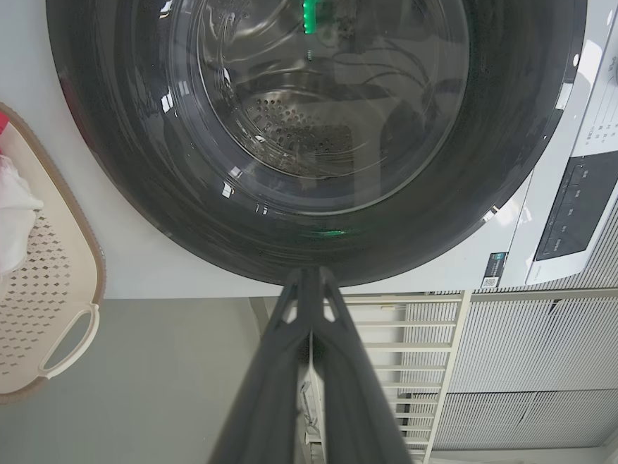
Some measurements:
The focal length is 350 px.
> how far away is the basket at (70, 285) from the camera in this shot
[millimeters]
~492mm
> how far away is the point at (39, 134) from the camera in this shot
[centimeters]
~41.2cm
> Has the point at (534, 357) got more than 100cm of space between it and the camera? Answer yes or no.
yes
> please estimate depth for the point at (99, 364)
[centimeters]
~67.5cm
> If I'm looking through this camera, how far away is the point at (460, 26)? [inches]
~13.0in
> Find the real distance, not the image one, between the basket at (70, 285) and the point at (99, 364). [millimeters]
~276mm
